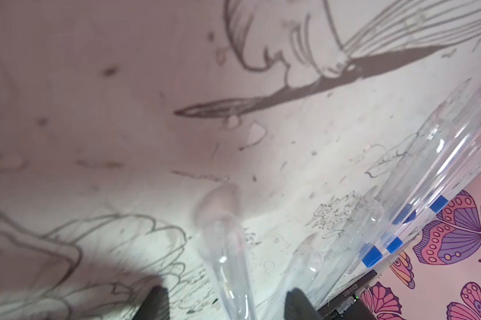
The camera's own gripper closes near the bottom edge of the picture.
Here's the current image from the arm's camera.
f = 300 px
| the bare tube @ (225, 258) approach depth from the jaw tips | 1.2 centimeters |
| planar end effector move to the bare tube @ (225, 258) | 0.1 centimeters to the left / 0.6 centimeters up |
